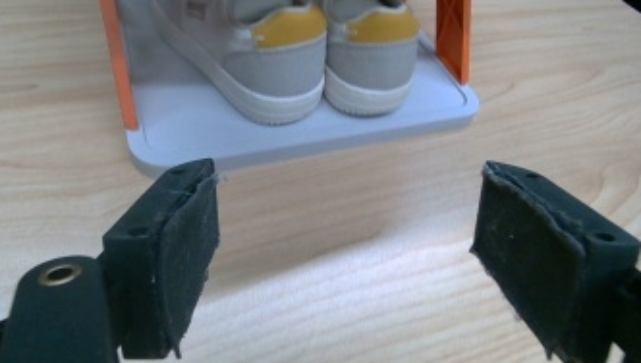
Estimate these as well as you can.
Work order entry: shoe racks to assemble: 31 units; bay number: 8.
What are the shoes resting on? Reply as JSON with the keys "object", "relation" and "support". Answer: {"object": "shoes", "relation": "on", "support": "rack"}
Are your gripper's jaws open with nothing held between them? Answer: Yes, they're open and empty.
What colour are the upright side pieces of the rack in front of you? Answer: The upright side pieces are orange.
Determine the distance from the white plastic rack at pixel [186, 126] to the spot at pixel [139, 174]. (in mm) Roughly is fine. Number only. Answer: 39
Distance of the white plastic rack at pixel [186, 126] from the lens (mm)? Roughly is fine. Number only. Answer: 243
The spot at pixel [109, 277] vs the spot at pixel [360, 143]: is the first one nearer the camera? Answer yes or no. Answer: yes
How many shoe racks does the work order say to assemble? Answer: 31 units
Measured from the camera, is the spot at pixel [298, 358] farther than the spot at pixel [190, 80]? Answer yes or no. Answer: no
